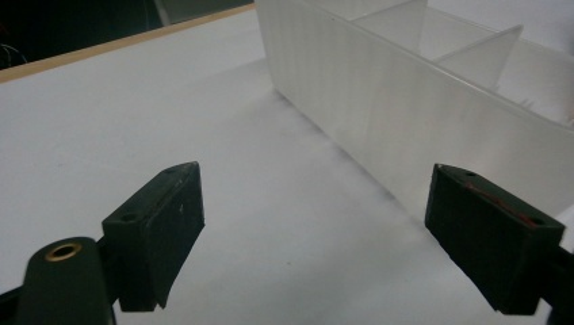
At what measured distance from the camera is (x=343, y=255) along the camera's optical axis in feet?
0.52

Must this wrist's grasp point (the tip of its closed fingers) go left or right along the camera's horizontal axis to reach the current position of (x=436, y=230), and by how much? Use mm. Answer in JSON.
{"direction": "right", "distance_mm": 39}

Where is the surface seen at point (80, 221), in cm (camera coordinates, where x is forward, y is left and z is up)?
(18.2, 12.9, -3.7)

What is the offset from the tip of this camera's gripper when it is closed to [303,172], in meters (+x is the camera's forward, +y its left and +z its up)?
(0.086, -0.002, 0.001)

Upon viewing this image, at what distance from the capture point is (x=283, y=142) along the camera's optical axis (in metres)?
0.22

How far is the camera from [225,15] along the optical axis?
40.6 centimetres

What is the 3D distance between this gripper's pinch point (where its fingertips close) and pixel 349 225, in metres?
0.07

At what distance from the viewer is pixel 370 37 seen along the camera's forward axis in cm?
13.2

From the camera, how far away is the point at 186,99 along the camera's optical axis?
268 millimetres

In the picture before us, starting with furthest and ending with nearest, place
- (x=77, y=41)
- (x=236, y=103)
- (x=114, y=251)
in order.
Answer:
(x=77, y=41) → (x=236, y=103) → (x=114, y=251)

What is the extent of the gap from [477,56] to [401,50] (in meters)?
0.10

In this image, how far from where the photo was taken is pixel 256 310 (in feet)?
0.46

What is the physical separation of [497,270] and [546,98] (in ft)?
0.60

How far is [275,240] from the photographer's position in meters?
0.17

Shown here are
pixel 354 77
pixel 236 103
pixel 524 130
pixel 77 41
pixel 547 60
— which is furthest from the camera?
pixel 77 41

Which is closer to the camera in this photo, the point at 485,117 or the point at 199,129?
the point at 485,117

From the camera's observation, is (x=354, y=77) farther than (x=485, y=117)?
Yes

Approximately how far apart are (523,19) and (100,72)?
1.578 ft

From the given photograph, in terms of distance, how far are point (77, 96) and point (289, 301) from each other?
27.9 cm

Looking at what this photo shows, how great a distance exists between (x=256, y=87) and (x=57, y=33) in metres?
1.67

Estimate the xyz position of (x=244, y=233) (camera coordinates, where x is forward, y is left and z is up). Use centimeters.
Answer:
(17.0, 2.5, -4.1)

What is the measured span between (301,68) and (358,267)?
5.25 inches

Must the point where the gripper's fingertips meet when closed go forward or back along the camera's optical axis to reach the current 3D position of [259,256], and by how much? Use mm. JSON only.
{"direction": "forward", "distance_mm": 46}

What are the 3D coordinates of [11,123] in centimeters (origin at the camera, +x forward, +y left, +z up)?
(25.8, 24.4, 3.4)

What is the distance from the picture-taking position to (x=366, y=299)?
14.1cm

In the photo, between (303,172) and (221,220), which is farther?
(303,172)

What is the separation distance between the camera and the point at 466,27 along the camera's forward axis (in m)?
0.22
